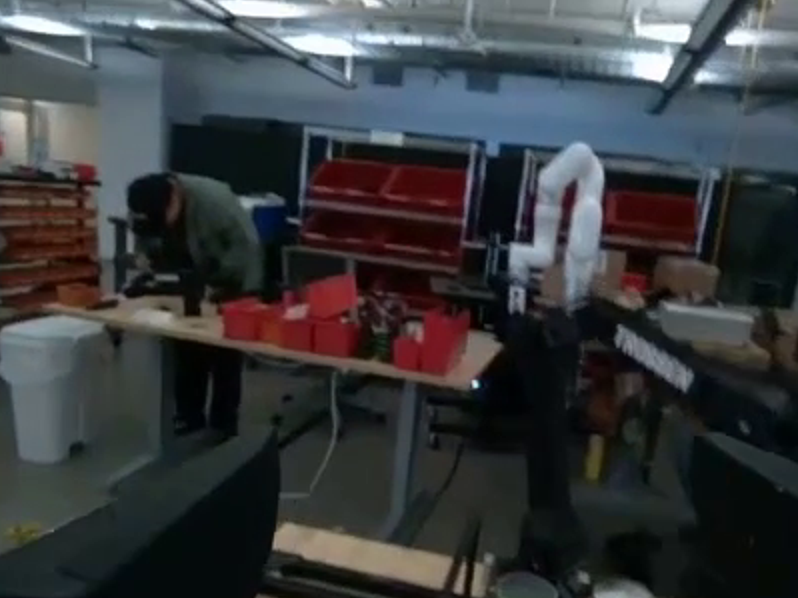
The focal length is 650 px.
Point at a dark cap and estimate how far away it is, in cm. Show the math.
Pixel: (143, 191)
Edge pixels: (150, 175), (150, 231)
Span in pixels = 231 - 175 = 56 px
True span ≈ 22.7 cm
Depth = focal length · true span / span in pixels = 650 · 22.7 / 56 = 263.5 cm
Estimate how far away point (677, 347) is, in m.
0.654
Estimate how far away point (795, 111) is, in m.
4.405
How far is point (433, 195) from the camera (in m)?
4.527
